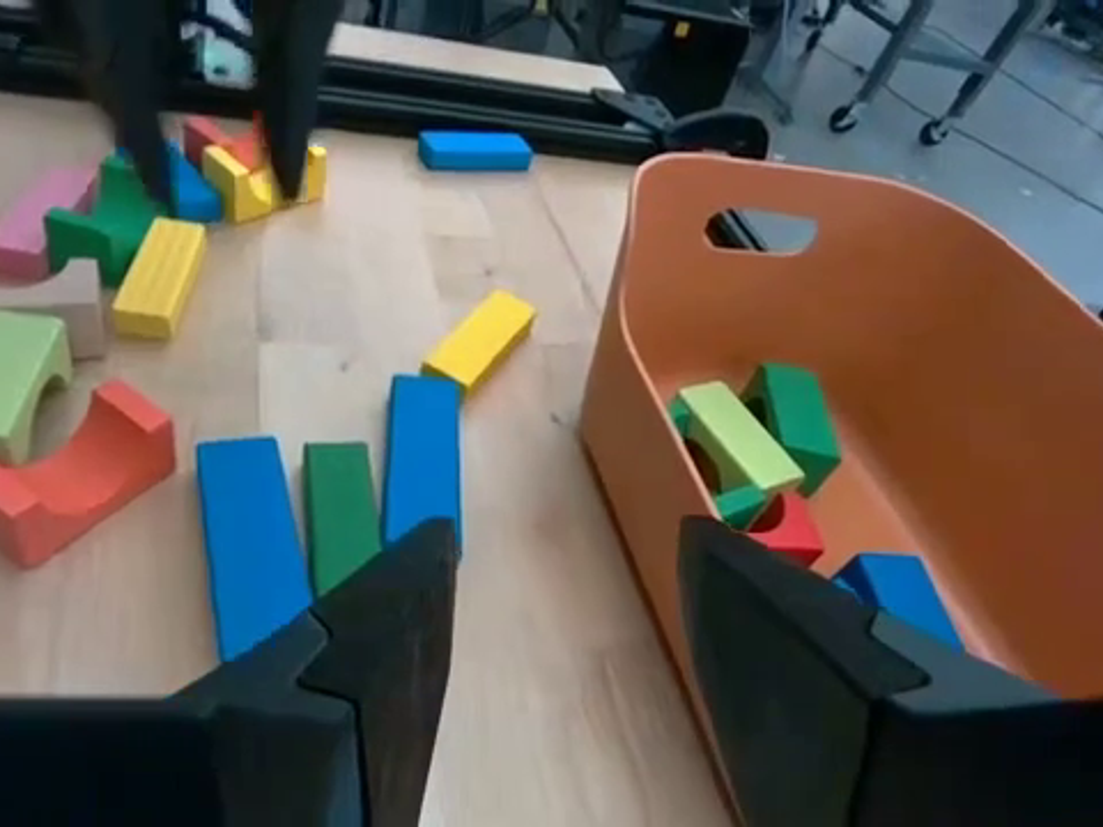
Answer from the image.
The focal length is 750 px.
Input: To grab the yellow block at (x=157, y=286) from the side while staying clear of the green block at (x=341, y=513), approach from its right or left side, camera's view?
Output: Left.
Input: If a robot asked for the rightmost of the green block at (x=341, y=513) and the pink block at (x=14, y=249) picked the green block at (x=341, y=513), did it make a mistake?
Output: No.
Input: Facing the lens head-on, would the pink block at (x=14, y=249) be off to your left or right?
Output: Right.
